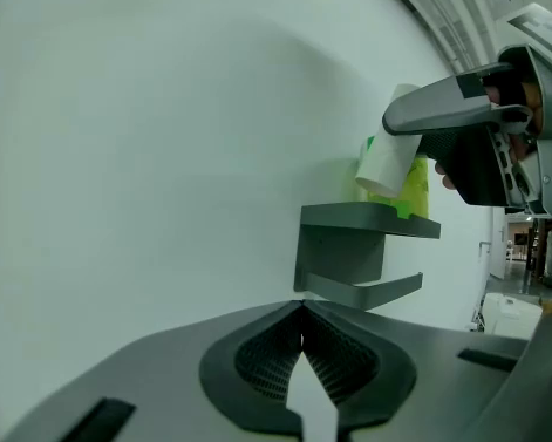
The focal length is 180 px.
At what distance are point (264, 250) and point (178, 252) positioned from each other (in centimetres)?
8.0

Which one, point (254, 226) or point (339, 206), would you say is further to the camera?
point (254, 226)

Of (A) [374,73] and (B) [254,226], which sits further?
(A) [374,73]

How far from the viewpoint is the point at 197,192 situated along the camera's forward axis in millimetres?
154

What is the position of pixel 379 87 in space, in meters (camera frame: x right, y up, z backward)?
(0.191, 0.257, -0.248)

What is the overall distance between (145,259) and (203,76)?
0.183 meters

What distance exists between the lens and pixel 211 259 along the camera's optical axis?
16.0 centimetres

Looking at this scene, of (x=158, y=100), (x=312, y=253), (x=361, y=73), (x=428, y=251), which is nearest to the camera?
(x=158, y=100)

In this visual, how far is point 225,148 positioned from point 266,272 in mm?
130

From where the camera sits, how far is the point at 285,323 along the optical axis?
3.31 inches

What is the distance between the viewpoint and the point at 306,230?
0.196 metres

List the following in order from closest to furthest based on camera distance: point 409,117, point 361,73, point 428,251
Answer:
point 409,117
point 361,73
point 428,251

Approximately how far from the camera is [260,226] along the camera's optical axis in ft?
0.579

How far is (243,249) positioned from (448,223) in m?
0.584

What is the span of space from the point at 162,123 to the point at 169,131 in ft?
0.036

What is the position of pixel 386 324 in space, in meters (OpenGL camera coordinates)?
(0.046, -0.046, -0.063)

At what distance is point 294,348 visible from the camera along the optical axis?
0.095 meters

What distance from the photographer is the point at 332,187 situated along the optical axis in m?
0.209

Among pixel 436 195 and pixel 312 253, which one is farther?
pixel 436 195

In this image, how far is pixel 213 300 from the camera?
162 mm

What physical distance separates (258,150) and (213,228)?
0.088 meters

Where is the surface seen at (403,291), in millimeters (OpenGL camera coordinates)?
(135, -79, -156)

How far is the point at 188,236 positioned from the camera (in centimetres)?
15.2
